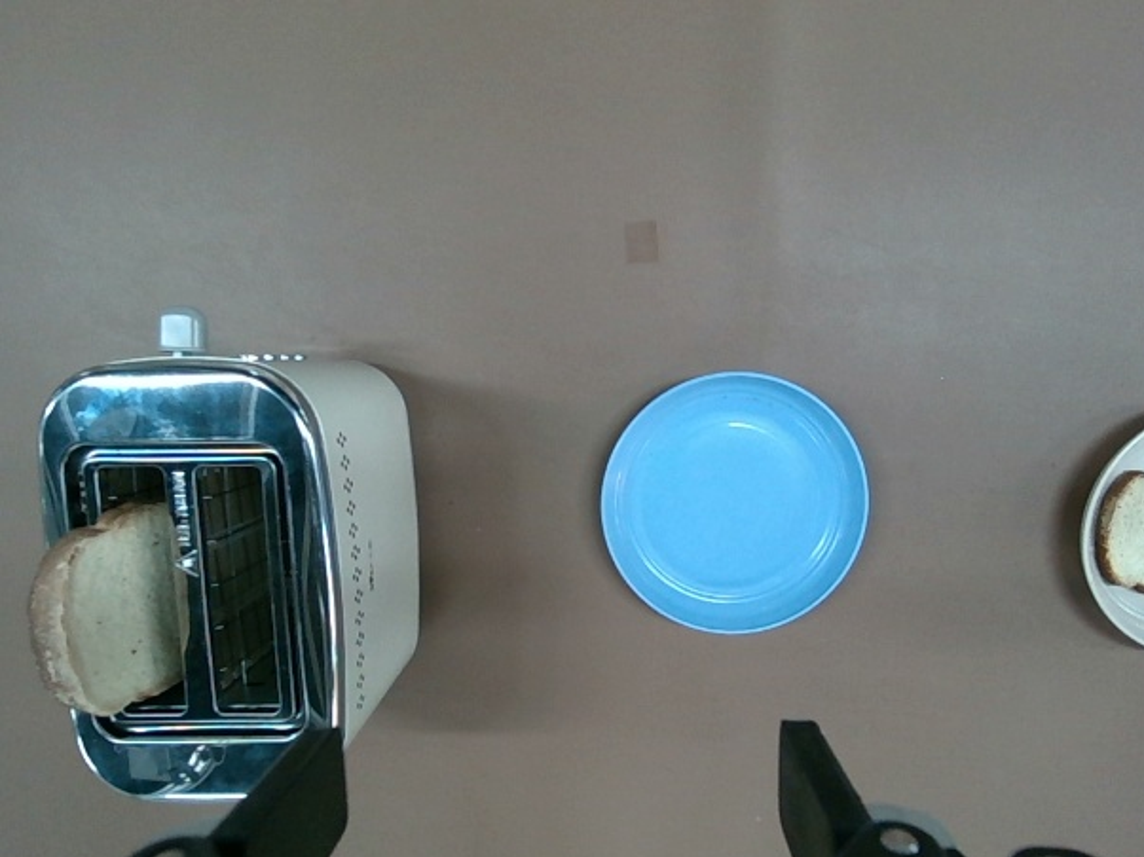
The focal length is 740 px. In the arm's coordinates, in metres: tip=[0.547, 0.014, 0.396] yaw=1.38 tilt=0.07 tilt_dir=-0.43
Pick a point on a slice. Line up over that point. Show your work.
Slice: at (107, 598)
Spot straight below the gripper: (608, 467)
Offset right in the image ≈ -0.251 m
Offset up in the image ≈ -0.033 m
Image right, in the arm's axes = (cos(yaw), sin(yaw)) = (cos(1.38), sin(1.38)) = (0.190, 0.982)
Image up, in the arm's axes = (-sin(yaw), cos(yaw)) = (-0.982, 0.190)
Move = offset right × image right + offset up × image up = -0.251 × (0.190, 0.982) + (-0.033) × (-0.982, 0.190) = (-0.015, -0.253) m
Goal = tip + move = (0.547, 0.014) + (-0.015, -0.253) = (0.532, -0.239) m
Length of the move = √((-0.015)² + (-0.253)²) = 0.253 m
Already lined up (within 0.02 m)? 0.253 ≥ 0.02, so no
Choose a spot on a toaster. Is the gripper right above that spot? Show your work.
Toaster: at (276, 455)
Spot straight below the gripper: (608, 467)
Offset right in the image ≈ -0.168 m
Offset up in the image ≈ 0.036 m
Image right, in the arm's axes = (cos(yaw), sin(yaw)) = (cos(1.38), sin(1.38)) = (0.190, 0.982)
Image up, in the arm's axes = (-sin(yaw), cos(yaw)) = (-0.982, 0.190)
Move = offset right × image right + offset up × image up = -0.168 × (0.190, 0.982) + 0.036 × (-0.982, 0.190) = (-0.067, -0.158) m
Goal = tip + move = (0.547, 0.014) + (-0.067, -0.158) = (0.480, -0.144) m
Length of the move = √((-0.067)² + (-0.158)²) = 0.172 m
Lined up (within 0.02 m)? 0.172 ≥ 0.02, so no
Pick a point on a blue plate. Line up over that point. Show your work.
Blue plate: at (735, 484)
Spot straight below the gripper: (608, 467)
Offset right in the image ≈ 0.095 m
Offset up in the image ≈ -0.017 m
Image right, in the arm's axes = (cos(yaw), sin(yaw)) = (cos(1.38), sin(1.38)) = (0.190, 0.982)
Image up, in the arm's axes = (-sin(yaw), cos(yaw)) = (-0.982, 0.190)
Move = offset right × image right + offset up × image up = 0.095 × (0.190, 0.982) + (-0.017) × (-0.982, 0.190) = (0.035, 0.090) m
Goal = tip + move = (0.547, 0.014) + (0.035, 0.090) = (0.582, 0.104) m
Length of the move = √(0.035² + 0.090²) = 0.097 m
Already lined up (within 0.02 m)? 0.097 ≥ 0.02, so no
